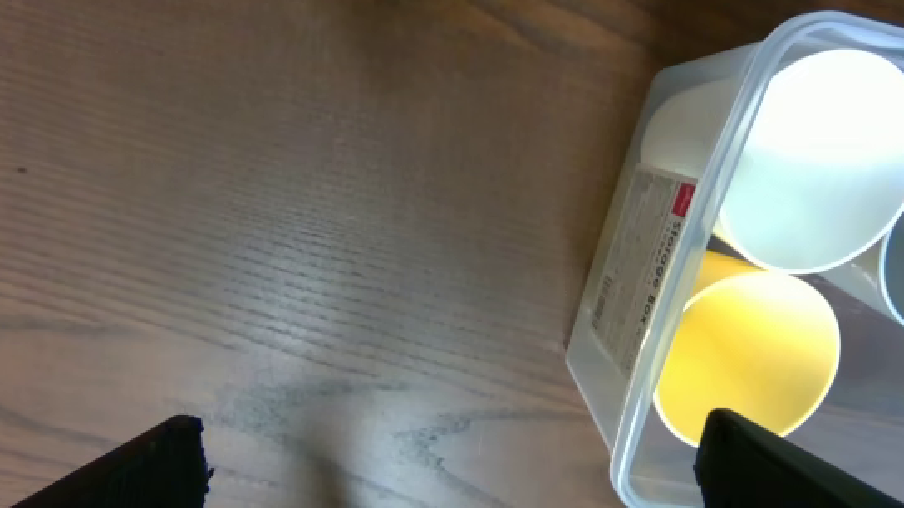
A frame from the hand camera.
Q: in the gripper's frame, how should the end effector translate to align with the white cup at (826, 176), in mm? 141 mm right, 10 mm up.
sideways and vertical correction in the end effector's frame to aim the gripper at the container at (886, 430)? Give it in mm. 276 mm right, 174 mm down.
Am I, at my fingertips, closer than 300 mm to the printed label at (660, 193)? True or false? True.
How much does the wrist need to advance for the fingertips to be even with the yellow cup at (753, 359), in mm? Around 125 mm.
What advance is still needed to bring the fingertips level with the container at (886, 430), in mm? Around 178 mm.
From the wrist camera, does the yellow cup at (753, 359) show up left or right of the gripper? Right.
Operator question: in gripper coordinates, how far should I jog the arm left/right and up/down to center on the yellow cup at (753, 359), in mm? 141 mm right, 78 mm down.
